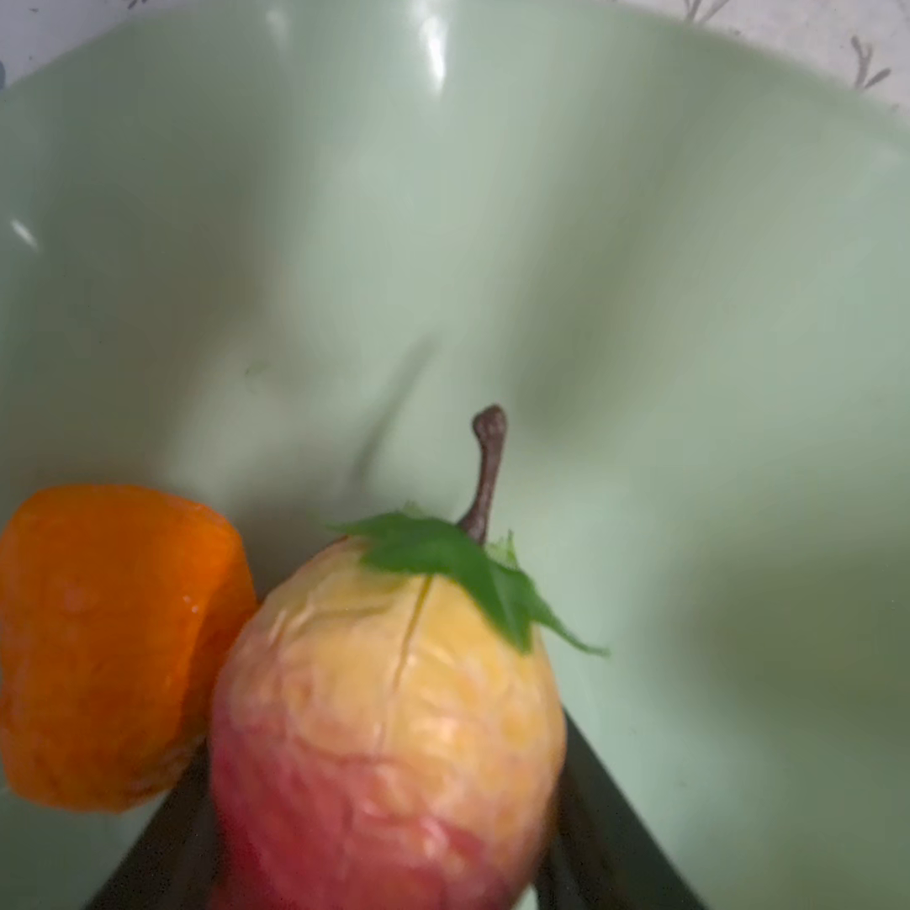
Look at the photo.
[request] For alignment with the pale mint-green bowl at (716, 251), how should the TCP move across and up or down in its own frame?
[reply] right: 4.3 cm and up: 7.1 cm
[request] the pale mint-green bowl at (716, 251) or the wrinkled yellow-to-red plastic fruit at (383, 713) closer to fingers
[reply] the wrinkled yellow-to-red plastic fruit
